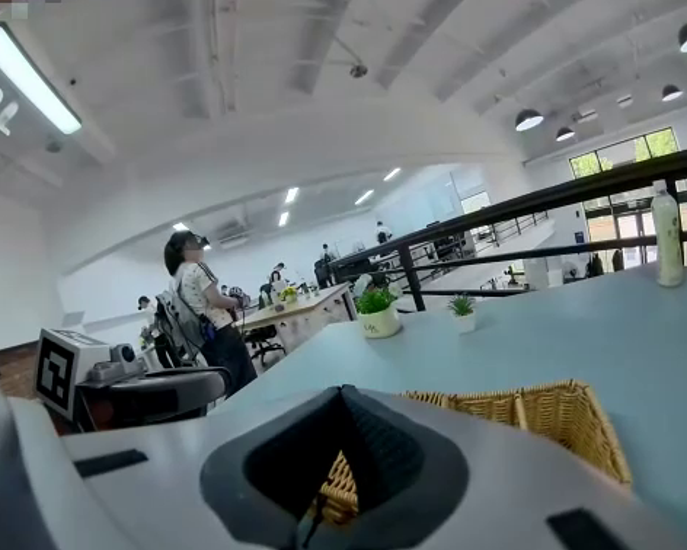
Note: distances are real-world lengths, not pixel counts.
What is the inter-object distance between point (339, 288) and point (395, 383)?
5.814 ft

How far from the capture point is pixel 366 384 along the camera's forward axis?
1.355ft

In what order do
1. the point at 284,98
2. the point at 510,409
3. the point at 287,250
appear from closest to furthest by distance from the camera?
the point at 510,409
the point at 284,98
the point at 287,250

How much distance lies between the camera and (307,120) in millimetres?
2761

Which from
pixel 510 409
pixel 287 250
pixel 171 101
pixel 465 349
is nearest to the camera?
pixel 510 409

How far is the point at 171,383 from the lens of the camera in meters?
0.139

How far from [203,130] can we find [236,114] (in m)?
0.493

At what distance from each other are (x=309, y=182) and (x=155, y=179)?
2.011 metres

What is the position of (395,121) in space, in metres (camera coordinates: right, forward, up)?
(0.879, 3.279, 2.622)

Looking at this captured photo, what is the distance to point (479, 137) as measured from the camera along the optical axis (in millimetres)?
4015

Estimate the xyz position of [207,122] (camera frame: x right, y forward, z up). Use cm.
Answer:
(-177.1, 228.0, 199.5)

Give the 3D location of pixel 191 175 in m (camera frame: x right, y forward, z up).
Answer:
(-1.879, 2.283, 1.242)

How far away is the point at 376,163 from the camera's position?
3138 millimetres

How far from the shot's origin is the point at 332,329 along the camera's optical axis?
0.855m

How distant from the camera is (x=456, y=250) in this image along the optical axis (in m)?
4.052

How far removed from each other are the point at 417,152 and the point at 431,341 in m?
3.861

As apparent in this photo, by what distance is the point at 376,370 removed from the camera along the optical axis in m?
0.457

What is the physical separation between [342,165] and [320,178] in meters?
0.394

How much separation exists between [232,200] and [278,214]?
3.219 metres

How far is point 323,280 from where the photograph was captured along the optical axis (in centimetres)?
494.9

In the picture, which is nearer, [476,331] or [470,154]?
[476,331]

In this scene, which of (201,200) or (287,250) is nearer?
(201,200)
